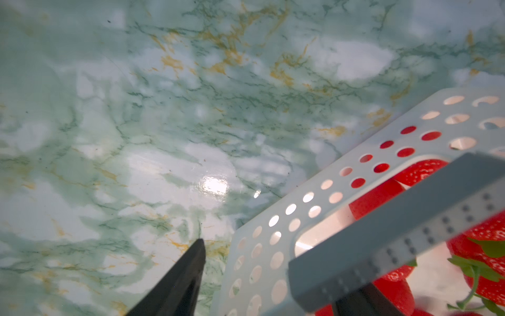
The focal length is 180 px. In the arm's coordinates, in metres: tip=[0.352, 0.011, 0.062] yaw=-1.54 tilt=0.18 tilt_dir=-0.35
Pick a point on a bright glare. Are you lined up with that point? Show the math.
Bright glare: pixel (215, 187)
Going straight down, the gripper lands at: (256, 193)
Gap right in the picture: about -0.033 m
Gap up in the picture: about 0.007 m
Picture right, in the arm's axes = (cos(yaw), sin(yaw)) = (cos(-1.54), sin(-1.54)) = (0.031, -1.000)
Picture up, in the arm's axes = (-sin(yaw), cos(yaw)) = (1.000, 0.031)
Move = gap right * picture right + gap up * picture up = -0.033 * (0.031, -1.000) + 0.007 * (1.000, 0.031) = (0.006, 0.033) m
Goal = tip + move = (0.352, 0.011) + (0.006, 0.033) = (0.358, 0.044) m
Length of the move = sqrt(0.006^2 + 0.033^2) = 0.034 m
Lined up (within 0.02 m)? 0.034 >= 0.02, so no
